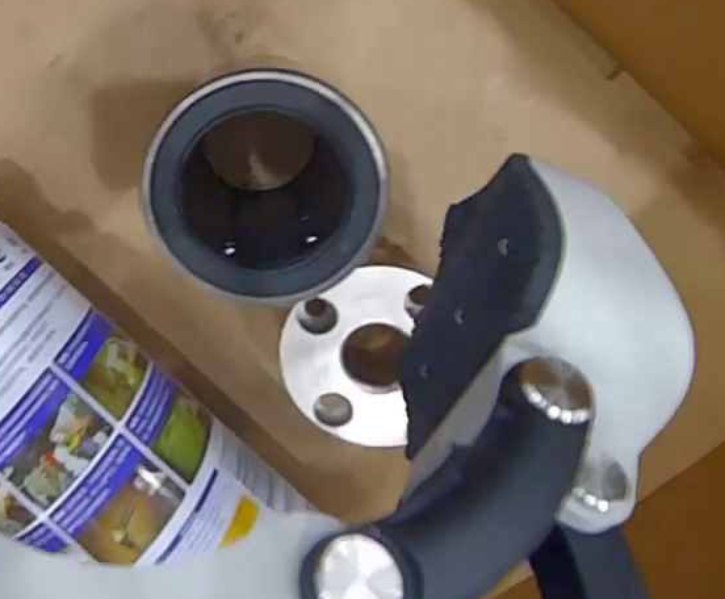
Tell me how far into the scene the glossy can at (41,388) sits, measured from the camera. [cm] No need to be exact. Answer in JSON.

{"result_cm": 15}

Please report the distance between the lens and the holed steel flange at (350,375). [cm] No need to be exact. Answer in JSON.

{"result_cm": 20}

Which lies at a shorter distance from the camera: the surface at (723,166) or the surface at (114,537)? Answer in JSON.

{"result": "surface at (114,537)"}

